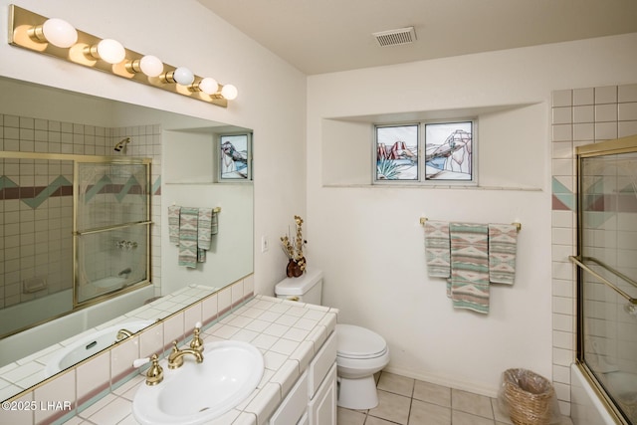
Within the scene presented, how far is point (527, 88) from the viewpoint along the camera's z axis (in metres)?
1.93

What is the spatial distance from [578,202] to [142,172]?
2317 mm

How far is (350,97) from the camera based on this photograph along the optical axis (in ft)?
7.79

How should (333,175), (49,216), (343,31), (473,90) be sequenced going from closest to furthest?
(49,216)
(343,31)
(473,90)
(333,175)

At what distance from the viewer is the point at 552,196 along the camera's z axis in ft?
6.27

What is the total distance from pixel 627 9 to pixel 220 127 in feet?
6.77

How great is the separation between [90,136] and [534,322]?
2520 mm

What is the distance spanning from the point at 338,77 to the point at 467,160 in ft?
3.83

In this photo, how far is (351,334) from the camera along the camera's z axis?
2143mm

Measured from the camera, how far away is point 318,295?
240 cm

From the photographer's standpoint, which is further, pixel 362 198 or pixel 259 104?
pixel 362 198

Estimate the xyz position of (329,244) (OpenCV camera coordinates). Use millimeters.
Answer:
(92, 255, 2520)

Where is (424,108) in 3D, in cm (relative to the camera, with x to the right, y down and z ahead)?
(73, -71, 217)

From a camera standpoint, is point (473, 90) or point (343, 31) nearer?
point (343, 31)

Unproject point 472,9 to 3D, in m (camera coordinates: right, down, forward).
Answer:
(0.74, -0.98, 1.52)

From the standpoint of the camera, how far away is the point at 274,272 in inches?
84.4

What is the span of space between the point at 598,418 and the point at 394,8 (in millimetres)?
2234

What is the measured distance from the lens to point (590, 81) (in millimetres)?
1817

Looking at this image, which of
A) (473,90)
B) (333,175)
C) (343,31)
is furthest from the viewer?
(333,175)

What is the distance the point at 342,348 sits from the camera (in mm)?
1980

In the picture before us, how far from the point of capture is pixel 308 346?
4.41 ft

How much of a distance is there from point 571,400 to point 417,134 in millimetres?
2022

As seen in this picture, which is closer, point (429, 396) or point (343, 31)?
point (343, 31)
